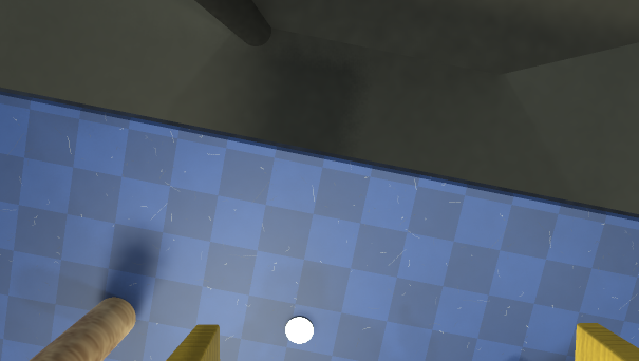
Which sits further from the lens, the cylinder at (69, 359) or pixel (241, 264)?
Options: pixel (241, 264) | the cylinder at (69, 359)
pixel (241, 264)
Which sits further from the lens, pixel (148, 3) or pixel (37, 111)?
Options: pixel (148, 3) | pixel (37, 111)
pixel (148, 3)
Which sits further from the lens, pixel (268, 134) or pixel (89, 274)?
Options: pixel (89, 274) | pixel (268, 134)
pixel (268, 134)
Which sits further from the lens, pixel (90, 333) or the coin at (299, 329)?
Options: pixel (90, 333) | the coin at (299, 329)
the coin at (299, 329)
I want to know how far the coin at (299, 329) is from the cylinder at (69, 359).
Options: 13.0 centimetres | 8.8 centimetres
13.0 centimetres
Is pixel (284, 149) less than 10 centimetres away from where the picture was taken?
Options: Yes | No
No
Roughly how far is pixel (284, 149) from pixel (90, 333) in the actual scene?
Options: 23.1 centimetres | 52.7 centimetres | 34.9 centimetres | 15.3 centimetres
15.3 centimetres
